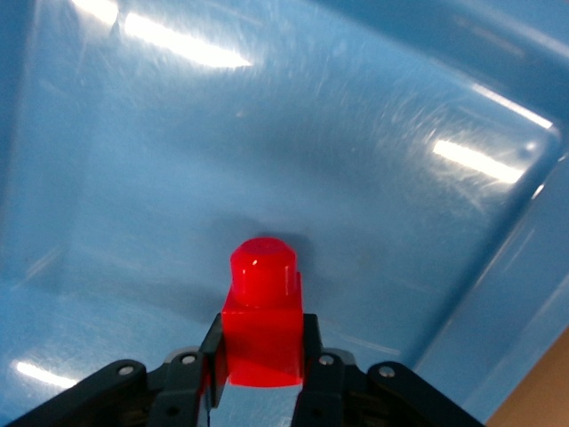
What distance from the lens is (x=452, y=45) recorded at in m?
0.130

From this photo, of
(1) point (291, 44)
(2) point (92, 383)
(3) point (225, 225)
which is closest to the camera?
(2) point (92, 383)

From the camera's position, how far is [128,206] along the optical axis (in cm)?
15.1

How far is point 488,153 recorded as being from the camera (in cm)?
14.7

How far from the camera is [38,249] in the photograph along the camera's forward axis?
0.514 feet

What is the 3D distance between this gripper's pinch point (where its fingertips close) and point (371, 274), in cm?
6.2

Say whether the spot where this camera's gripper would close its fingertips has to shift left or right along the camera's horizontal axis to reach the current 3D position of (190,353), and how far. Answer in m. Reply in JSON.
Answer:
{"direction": "left", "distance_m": 0.025}

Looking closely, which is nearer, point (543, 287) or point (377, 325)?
point (543, 287)

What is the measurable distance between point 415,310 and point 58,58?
0.627ft

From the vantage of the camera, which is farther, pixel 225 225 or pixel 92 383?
pixel 225 225

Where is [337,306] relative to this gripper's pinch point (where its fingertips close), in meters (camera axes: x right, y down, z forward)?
(0.035, -0.018, 0.008)

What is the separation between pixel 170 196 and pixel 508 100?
0.147 m

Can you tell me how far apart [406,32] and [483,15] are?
0.028m

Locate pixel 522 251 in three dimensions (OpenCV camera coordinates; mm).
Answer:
(107, 16, 156)

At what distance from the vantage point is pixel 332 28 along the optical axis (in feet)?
0.422

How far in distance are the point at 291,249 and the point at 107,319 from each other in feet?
0.348

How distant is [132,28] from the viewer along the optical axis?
0.127 meters

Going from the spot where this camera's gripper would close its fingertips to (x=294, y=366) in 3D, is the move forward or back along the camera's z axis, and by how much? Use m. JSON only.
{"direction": "back", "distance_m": 0.033}

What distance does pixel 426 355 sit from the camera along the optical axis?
183mm

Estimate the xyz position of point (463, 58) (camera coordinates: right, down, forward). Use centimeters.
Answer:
(6.8, -6.2, 13.2)

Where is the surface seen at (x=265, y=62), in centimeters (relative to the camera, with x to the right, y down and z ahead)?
(-0.8, -6.0, 13.2)

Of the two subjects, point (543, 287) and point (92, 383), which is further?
point (543, 287)

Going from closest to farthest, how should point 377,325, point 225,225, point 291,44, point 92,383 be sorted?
point 92,383 < point 291,44 < point 225,225 < point 377,325

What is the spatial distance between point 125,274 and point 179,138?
0.071m

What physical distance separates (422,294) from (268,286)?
8.7 cm

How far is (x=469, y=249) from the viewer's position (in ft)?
0.532

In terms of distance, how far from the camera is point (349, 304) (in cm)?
17.2
